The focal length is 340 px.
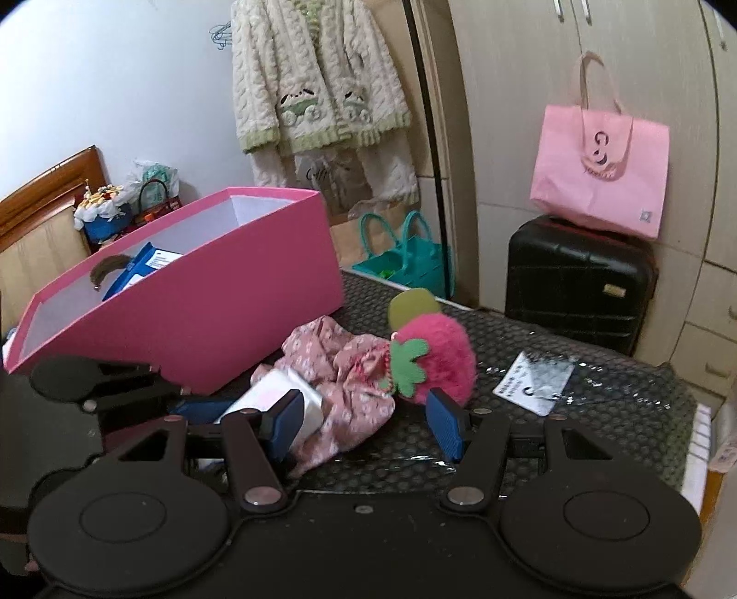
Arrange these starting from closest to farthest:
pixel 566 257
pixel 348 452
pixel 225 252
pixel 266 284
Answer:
pixel 348 452 → pixel 225 252 → pixel 266 284 → pixel 566 257

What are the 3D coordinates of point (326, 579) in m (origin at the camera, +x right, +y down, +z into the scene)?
(-0.005, 0.035, 0.036)

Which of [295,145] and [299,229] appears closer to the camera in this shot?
[299,229]

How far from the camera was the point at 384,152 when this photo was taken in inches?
44.38

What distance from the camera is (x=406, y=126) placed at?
38.69 inches

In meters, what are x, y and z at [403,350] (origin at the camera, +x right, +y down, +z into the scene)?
(0.022, 0.017, 0.195)

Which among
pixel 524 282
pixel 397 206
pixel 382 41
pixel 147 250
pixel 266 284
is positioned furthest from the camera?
pixel 397 206

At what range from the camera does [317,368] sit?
211mm

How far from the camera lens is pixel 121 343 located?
0.611ft

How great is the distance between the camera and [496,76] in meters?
0.688

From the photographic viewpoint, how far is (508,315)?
0.831 metres

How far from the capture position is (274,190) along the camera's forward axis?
317 mm

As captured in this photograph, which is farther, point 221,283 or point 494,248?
point 494,248

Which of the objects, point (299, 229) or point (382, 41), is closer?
point (299, 229)

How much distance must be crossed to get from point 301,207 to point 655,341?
1.016m

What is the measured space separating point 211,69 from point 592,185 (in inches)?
60.36

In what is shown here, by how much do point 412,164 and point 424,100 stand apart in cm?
51.7

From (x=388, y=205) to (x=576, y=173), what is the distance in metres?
0.710

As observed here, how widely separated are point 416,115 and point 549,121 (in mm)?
559

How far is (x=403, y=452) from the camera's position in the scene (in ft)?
0.610

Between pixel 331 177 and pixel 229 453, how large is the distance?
62.75 inches

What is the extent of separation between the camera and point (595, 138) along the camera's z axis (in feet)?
1.789

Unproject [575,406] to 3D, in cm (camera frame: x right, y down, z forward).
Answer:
(13.0, 5.3, 17.9)
